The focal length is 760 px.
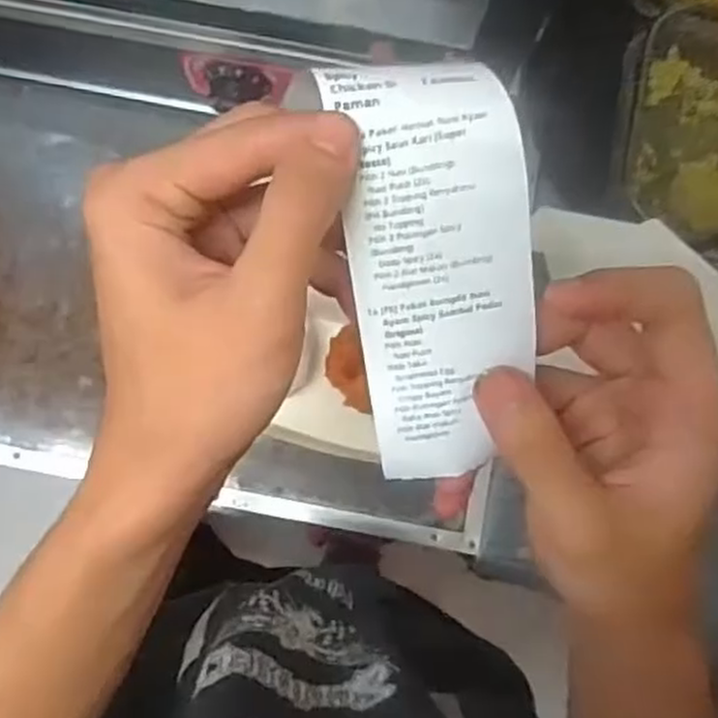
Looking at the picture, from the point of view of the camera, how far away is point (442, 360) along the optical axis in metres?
0.25

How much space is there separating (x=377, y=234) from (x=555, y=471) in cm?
9.5

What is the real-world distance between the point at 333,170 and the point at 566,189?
0.53 metres

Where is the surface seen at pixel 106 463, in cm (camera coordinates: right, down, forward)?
(-8.0, 3.3, 23.8)

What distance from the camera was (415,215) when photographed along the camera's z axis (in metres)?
0.23

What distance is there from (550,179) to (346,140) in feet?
1.72

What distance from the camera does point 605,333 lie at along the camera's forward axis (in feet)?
0.88

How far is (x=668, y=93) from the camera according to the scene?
2.376 ft

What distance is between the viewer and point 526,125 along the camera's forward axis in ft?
2.36

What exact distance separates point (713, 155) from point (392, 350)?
1.950ft

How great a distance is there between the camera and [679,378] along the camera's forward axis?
0.25 metres

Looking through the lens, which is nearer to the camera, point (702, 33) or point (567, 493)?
point (567, 493)

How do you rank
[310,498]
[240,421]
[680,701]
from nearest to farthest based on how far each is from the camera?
[240,421] → [680,701] → [310,498]

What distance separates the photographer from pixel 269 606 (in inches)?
16.30

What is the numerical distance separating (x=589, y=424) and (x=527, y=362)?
0.05 meters

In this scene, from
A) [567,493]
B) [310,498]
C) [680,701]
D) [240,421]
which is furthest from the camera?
[310,498]

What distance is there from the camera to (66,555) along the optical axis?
0.25 meters

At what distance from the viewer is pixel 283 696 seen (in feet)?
1.12

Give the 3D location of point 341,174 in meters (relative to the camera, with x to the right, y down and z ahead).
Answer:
(-0.005, -0.051, 0.214)

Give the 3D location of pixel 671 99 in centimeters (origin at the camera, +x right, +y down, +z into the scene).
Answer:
(28.5, -23.8, 72.5)

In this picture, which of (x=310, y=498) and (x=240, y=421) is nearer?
(x=240, y=421)

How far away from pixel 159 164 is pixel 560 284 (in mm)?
126
